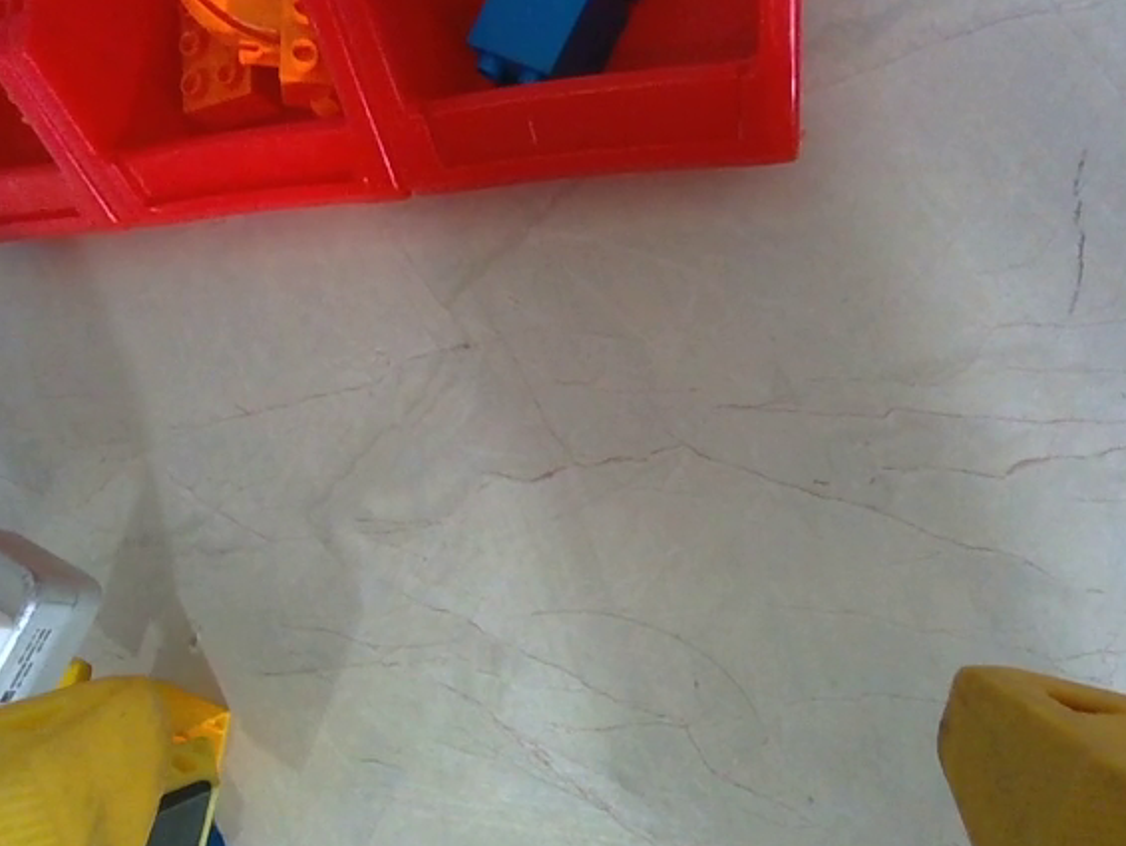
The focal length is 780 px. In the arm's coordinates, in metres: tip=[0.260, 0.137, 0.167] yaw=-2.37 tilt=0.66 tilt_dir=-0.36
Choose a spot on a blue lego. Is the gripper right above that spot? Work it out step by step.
Blue lego: pixel (556, 10)
Where the gripper would land: (711, 595)
Offset right in the picture ≈ -0.033 m
Offset up in the picture ≈ 0.174 m
Picture right, in the arm's axes = (cos(yaw), sin(yaw)) = (cos(-2.37), sin(-2.37)) = (-0.717, -0.697)
Picture up, in the arm's axes = (-sin(yaw), cos(yaw)) = (0.697, -0.717)
Move = offset right * picture right + offset up * picture up = -0.033 * (-0.717, -0.697) + 0.174 * (0.697, -0.717) = (0.145, -0.102) m
Target = tip + move = (0.260, 0.137) + (0.145, -0.102) = (0.405, 0.035) m
Length of the move = sqrt(0.145^2 + (-0.102)^2) = 0.177 m
Lined up (within 0.02 m)? 0.177 >= 0.02, so no
